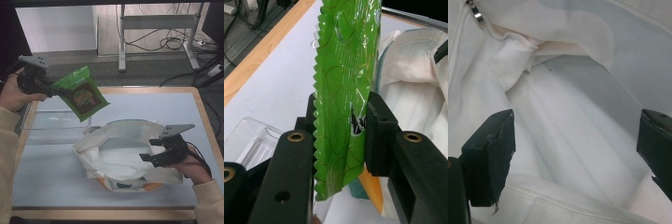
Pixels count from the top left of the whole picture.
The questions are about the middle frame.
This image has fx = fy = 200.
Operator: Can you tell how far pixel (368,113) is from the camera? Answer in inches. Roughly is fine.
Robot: Roughly 4 in from the viewpoint.
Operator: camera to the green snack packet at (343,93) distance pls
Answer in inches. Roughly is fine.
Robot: 3 in.
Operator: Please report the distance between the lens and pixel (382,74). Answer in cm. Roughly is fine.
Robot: The camera is 42 cm from pixel (382,74).
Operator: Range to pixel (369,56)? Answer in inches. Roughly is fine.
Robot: Around 4 in.
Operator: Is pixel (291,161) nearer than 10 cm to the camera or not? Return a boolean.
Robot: true
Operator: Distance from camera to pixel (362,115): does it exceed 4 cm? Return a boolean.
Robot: true
